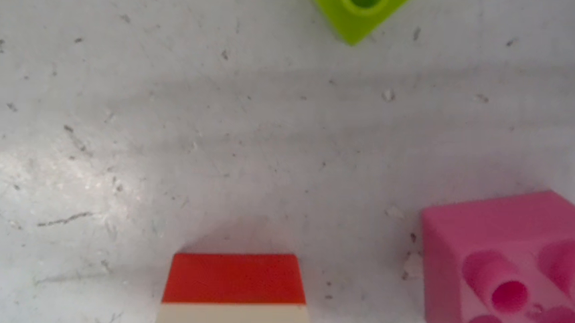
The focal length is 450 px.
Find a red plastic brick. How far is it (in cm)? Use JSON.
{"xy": [208, 277], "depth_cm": 9.6}
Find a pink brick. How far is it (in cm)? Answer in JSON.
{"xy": [521, 257], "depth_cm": 8.1}
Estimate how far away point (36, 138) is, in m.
0.095
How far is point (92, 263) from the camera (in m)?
0.103
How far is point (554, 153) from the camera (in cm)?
9.4
